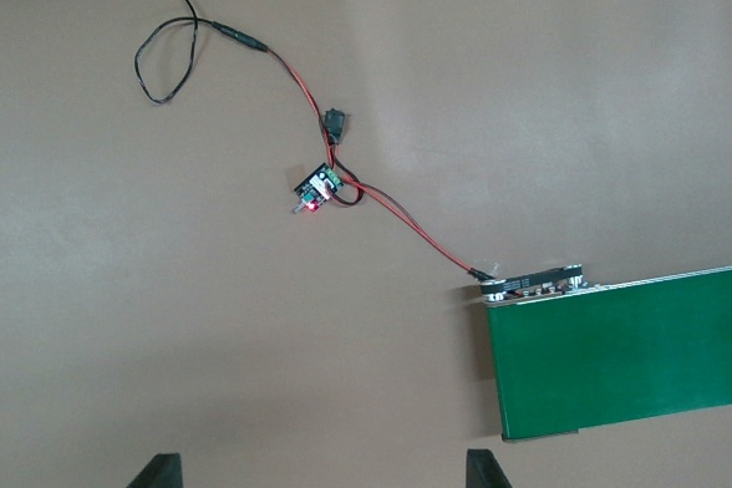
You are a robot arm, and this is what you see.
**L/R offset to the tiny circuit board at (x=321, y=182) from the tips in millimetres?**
I'd say 32 millimeters left.

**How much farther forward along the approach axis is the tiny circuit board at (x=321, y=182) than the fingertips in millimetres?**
That'd be 410 millimeters.

